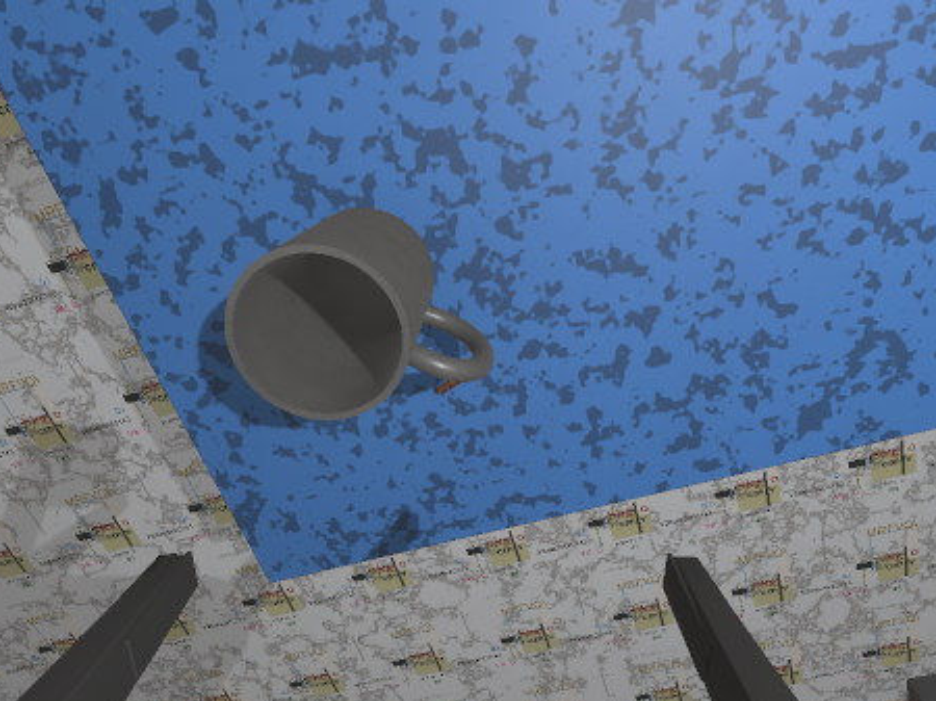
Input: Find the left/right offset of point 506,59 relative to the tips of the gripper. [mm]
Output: right by 24 mm
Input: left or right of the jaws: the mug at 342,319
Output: left
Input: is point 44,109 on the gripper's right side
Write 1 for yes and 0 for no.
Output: 0
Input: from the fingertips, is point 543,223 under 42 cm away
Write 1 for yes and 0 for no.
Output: 1
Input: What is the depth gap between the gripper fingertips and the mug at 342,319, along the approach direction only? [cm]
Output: 19.8 cm
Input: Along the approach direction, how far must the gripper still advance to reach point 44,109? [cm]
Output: 20.2 cm
